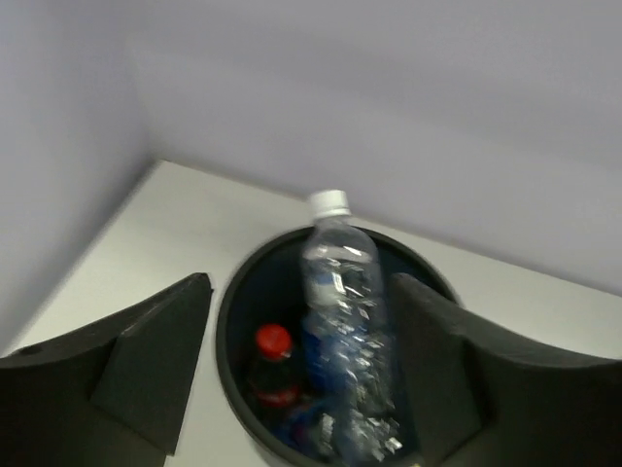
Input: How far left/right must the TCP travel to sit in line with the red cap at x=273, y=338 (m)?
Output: 0.032 metres left
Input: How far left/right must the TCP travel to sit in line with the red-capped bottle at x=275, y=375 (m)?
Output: 0.030 metres left
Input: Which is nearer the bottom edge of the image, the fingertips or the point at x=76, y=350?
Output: The point at x=76, y=350
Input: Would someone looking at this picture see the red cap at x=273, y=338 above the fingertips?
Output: No
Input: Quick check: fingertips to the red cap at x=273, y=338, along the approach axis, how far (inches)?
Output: Around 2.8 inches
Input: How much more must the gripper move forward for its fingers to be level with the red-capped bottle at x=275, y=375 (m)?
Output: Around 0.043 metres
